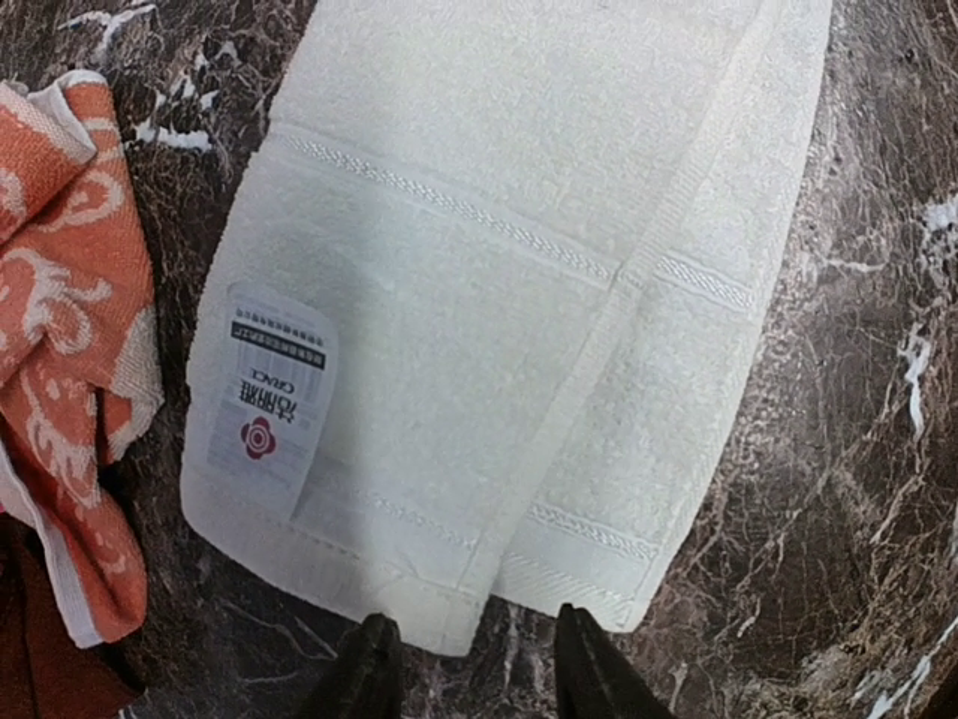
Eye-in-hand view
Swiping the label @ (x=280, y=345) away from the gripper: right or left, from the camera's view?
left
Which direction in the picture, left or right, would the label @ (x=280, y=345) travel if it were pushed directly away from the gripper?
left
